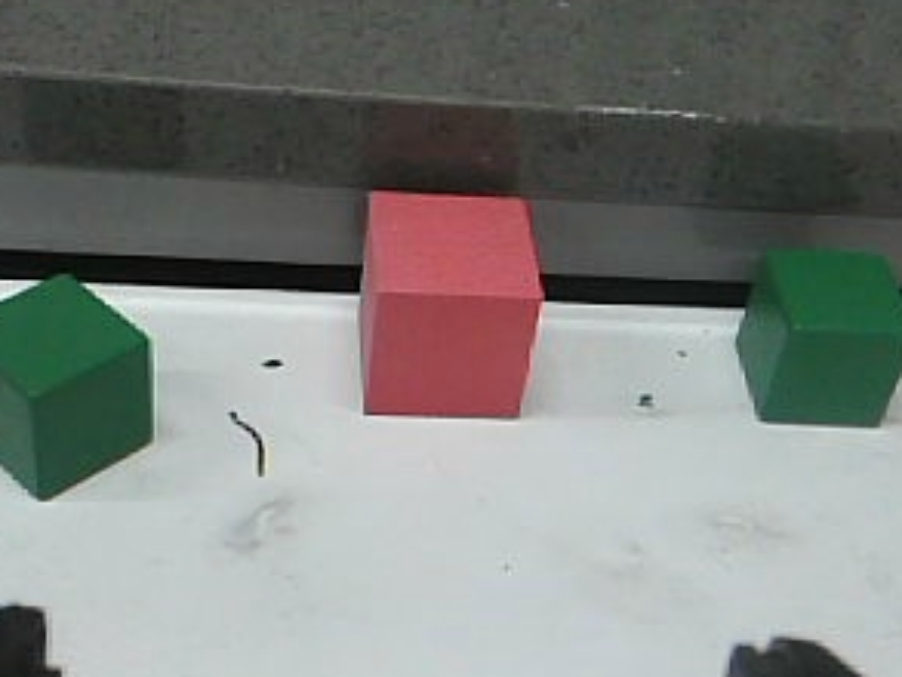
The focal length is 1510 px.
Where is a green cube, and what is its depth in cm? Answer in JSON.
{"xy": [56, 373], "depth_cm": 49.2}
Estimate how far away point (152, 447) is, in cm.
53.9
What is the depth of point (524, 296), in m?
0.53
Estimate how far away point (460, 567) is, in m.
0.51
